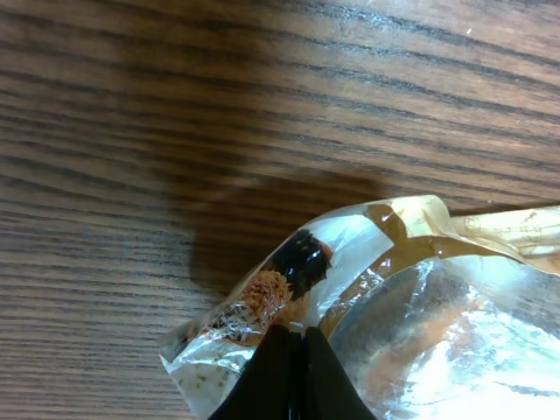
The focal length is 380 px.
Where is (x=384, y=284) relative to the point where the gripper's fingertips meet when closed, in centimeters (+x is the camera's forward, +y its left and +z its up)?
(0.3, -2.5, 1.4)

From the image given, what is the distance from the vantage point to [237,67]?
0.082 m

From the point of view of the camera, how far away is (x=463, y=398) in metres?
0.124

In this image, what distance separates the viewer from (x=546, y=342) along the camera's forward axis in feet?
0.371

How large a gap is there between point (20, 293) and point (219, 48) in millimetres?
85

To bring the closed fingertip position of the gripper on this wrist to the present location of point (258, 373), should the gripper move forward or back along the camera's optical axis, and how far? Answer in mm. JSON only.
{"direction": "back", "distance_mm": 27}

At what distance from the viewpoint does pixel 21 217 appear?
0.095m

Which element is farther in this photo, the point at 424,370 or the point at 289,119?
the point at 424,370

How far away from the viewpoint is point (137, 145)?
0.088m

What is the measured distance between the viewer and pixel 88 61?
0.080m

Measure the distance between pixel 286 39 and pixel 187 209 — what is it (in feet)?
0.152

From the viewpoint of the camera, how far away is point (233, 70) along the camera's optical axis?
0.270 feet

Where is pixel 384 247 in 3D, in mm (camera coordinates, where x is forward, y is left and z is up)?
(94, -26, -9)

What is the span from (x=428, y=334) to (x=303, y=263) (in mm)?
48

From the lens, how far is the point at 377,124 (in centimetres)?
8.8

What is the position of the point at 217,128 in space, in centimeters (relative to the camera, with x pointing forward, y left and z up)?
(8.8, 1.4, 1.9)

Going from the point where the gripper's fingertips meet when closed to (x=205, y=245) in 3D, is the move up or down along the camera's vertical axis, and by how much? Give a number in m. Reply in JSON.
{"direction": "up", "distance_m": 0.025}

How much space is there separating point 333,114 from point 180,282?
2.39 inches

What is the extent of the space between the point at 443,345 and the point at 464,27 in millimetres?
87

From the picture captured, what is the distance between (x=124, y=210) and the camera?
0.095 meters

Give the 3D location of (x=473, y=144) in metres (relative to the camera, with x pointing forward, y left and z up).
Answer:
(0.092, -0.048, 0.016)

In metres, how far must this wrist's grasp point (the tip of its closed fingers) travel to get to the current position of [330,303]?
0.014

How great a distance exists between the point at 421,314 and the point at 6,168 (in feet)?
0.365

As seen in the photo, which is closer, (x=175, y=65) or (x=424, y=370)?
(x=175, y=65)
